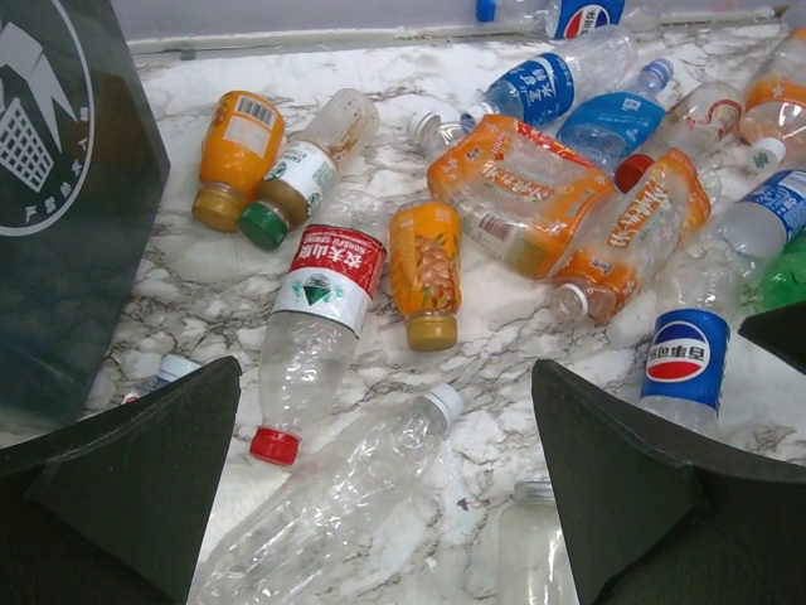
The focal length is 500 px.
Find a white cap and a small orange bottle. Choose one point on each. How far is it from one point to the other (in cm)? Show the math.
White cap: at (441, 393), depth ≈ 36.6 cm
Small orange bottle: at (247, 126), depth ≈ 42.2 cm
Difference in the image plane ≈ 27.3 cm
Depth difference = 42.2 − 36.6 = 5.6 cm
Distance = √(difference in the image plane² + depth difference²) = √(27.3² + 5.6²) = 27.9 cm
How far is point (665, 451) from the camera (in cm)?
7.8
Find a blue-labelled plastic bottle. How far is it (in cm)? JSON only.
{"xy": [611, 125], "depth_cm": 48.4}
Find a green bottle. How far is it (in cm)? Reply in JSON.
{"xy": [785, 276], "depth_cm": 41.5}
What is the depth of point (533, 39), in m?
0.594
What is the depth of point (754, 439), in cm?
40.5
